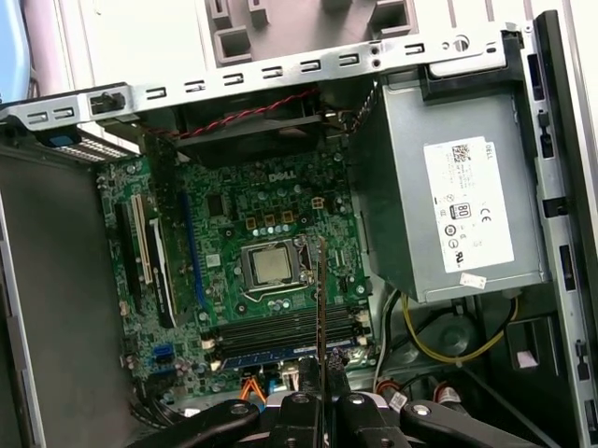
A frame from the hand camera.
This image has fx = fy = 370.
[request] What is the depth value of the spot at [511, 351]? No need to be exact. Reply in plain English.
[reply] The z-distance from the camera to the spot at [511, 351] is 226 millimeters.
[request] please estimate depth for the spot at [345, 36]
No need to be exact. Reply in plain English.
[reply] The picture puts the spot at [345, 36] at a depth of 370 millimeters.
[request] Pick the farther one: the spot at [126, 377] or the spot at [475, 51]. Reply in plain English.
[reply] Comparing the spot at [475, 51] and the spot at [126, 377], the more distant object is the spot at [126, 377].
